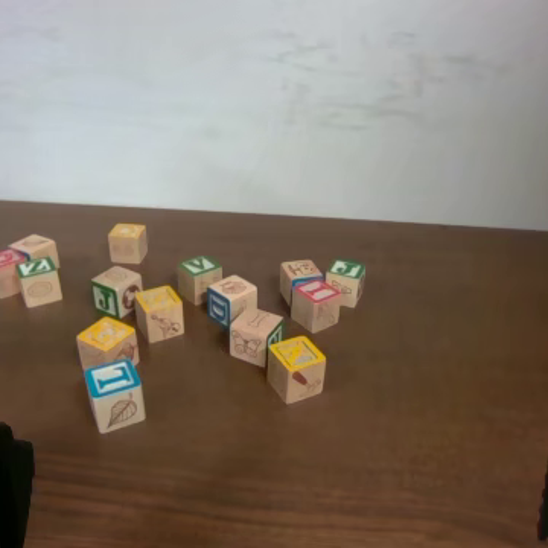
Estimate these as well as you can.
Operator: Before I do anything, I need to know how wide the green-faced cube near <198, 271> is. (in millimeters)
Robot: ~36 mm
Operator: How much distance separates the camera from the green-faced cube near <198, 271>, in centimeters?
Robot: ~43.3 cm
